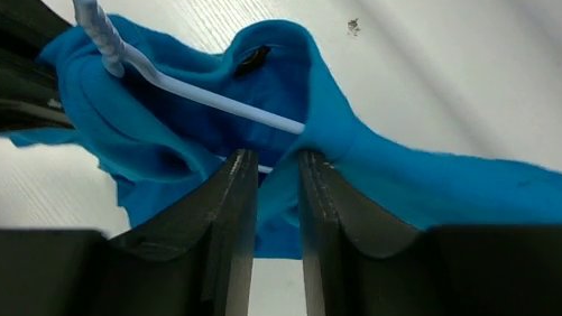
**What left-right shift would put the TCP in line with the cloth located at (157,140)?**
Left by 39mm.

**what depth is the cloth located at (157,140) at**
Approximately 146mm.

